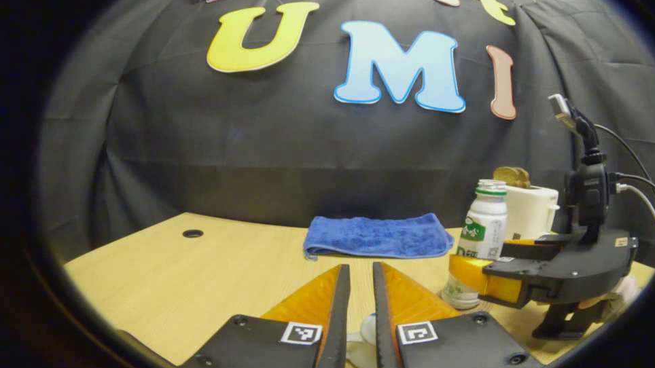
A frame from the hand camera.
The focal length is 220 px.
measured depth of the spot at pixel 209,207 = 24.7 in
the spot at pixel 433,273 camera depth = 14.1 in
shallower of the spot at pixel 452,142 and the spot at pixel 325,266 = the spot at pixel 325,266
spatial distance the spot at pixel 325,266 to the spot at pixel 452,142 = 20.2 in
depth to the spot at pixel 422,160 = 22.2 in
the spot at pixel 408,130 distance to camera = 21.9 in
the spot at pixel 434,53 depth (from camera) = 20.1 in
